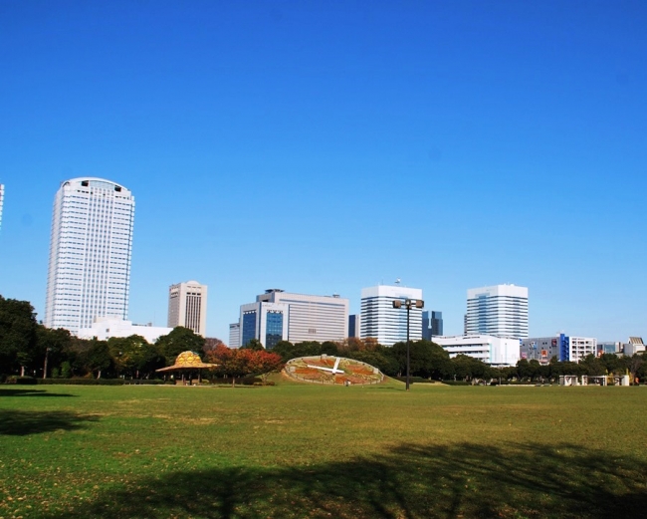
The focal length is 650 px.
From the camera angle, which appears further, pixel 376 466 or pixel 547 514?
pixel 376 466

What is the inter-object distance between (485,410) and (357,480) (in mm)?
18466

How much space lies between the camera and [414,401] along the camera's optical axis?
118ft

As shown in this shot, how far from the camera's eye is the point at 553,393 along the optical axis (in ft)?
161

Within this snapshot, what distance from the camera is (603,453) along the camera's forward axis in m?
14.1

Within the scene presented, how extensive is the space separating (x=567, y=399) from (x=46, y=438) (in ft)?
103

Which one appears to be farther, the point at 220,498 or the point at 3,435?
the point at 3,435

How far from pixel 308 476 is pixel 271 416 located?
13057mm

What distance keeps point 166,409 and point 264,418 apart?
265 inches

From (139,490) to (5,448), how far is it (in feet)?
20.1

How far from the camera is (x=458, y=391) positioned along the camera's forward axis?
179 ft

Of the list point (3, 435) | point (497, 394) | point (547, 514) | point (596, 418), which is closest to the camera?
point (547, 514)

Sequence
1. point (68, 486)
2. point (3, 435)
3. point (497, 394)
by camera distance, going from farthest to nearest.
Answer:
point (497, 394) > point (3, 435) > point (68, 486)

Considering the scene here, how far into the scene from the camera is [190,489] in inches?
401

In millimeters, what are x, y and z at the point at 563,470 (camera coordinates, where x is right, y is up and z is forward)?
(4432, -3891, 12039)

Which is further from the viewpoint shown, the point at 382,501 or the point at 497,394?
the point at 497,394

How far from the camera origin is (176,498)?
9.60 metres

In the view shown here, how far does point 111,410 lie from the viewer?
1049 inches

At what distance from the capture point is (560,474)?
11664mm

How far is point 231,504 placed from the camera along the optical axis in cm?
924

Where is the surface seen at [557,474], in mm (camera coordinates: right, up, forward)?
(4187, -3841, 11664)

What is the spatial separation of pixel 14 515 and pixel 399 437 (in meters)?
10.7

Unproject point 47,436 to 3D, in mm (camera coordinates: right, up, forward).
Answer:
(-7139, -4579, 16875)
